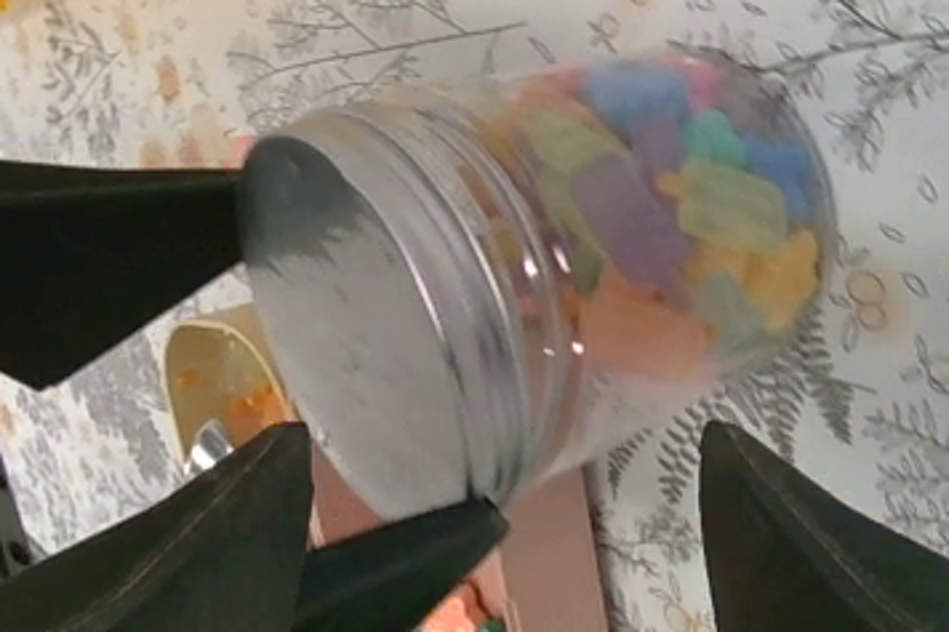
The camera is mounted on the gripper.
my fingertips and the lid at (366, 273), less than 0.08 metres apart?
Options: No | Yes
Yes

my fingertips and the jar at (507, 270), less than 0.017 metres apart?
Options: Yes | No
No

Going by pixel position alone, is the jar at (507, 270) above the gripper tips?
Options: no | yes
yes

